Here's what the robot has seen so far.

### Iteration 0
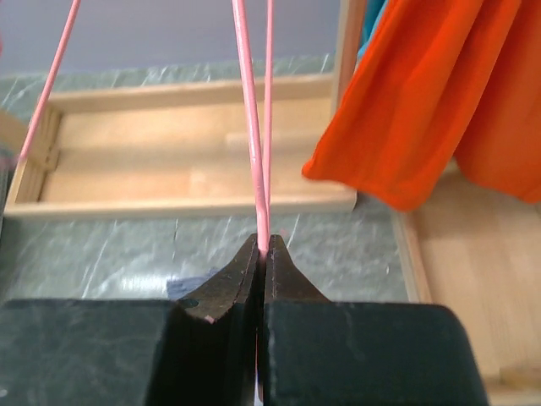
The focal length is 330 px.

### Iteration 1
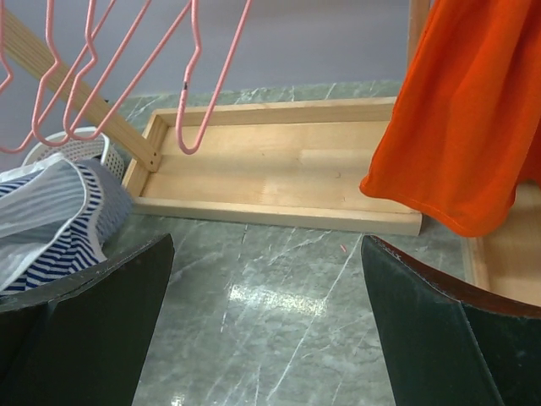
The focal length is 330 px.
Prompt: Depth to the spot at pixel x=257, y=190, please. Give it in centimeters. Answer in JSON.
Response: {"answer_cm": 63.1}

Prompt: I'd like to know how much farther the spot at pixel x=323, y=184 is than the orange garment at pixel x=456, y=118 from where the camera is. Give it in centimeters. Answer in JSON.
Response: {"answer_cm": 33.5}

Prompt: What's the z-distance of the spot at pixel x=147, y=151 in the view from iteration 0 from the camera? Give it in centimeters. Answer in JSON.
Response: {"answer_cm": 60.5}

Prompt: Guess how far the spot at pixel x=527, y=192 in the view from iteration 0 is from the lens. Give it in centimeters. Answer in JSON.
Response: {"answer_cm": 46.0}

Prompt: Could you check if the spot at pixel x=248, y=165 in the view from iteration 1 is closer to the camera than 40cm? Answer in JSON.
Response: {"answer": false}

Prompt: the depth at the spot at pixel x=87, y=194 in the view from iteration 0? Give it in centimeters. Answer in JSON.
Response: {"answer_cm": 58.7}

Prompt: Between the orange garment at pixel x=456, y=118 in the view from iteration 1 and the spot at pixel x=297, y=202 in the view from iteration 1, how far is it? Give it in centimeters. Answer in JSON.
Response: {"answer_cm": 35.6}

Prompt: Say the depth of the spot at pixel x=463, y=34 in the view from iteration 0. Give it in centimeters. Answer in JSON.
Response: {"answer_cm": 20.7}

